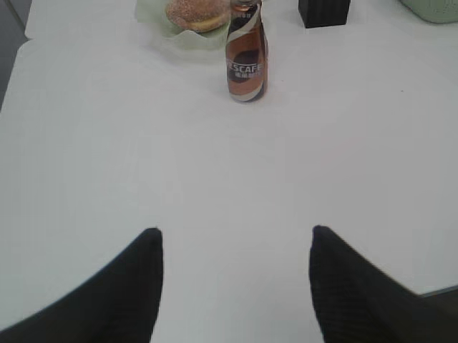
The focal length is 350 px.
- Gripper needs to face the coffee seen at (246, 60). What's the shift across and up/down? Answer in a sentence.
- Aiming the tool tip at the coffee seen at (246, 60) without moving forward requires 0.7 inches to the right and 1.2 inches up.
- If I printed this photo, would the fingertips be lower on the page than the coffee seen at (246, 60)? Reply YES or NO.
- YES.
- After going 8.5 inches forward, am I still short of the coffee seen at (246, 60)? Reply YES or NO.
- YES
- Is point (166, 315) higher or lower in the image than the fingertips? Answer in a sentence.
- In the image, point (166, 315) appears lower than the fingertips.
